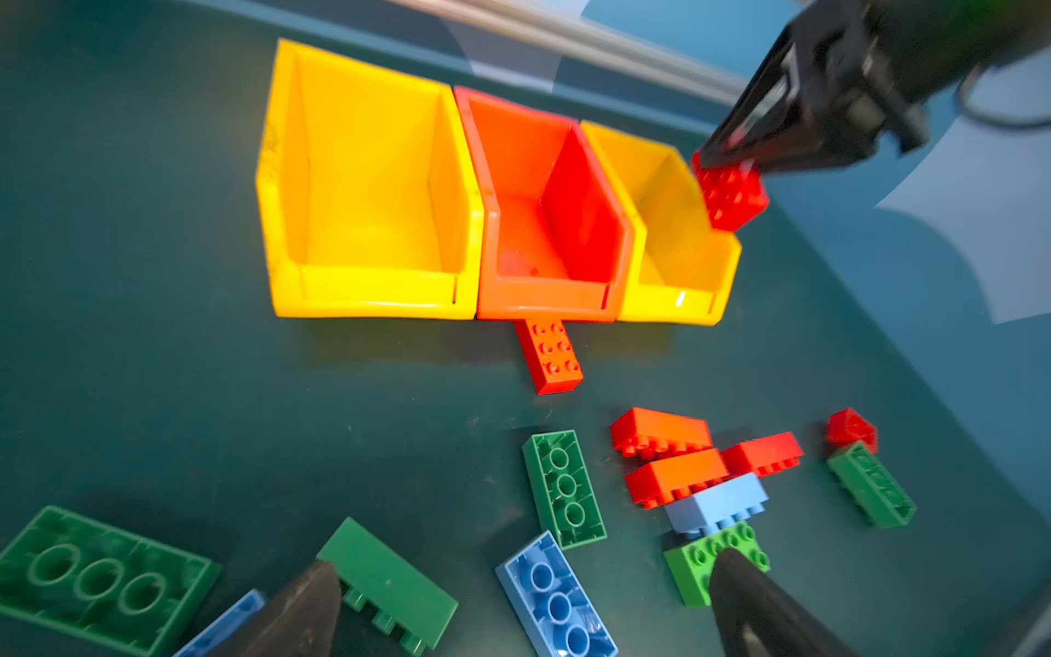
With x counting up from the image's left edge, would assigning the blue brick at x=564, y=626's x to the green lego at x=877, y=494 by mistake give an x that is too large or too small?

Too small

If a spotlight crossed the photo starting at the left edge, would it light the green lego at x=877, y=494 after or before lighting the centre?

After

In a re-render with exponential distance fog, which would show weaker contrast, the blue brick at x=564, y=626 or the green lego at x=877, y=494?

The green lego

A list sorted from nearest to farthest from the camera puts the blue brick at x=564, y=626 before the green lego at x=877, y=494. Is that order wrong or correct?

Correct

